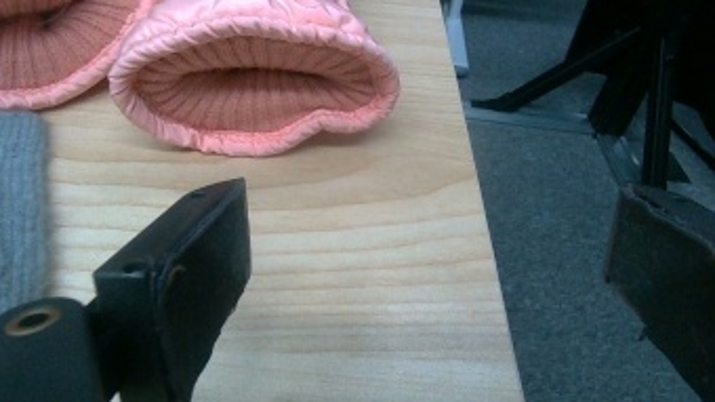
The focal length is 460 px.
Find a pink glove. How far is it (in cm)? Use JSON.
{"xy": [253, 68], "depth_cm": 16.4}
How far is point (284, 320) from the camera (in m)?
0.13
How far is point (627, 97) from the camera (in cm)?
118.0
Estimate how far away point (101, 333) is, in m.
0.06
